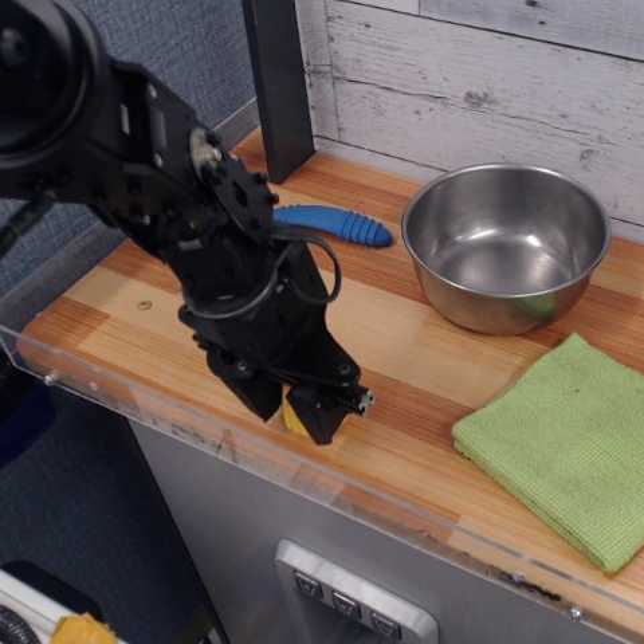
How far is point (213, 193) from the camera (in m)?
0.28
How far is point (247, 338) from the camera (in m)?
0.34
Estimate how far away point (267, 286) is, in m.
0.33
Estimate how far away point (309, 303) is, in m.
0.36
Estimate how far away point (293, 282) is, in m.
0.35
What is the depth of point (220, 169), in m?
0.28
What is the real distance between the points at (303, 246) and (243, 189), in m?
0.05
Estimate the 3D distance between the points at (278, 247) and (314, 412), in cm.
7.8
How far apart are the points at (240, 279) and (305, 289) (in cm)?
4.6
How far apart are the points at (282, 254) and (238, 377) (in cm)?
8.2
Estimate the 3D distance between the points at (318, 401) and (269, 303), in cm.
5.3
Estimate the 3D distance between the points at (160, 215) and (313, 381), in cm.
9.9
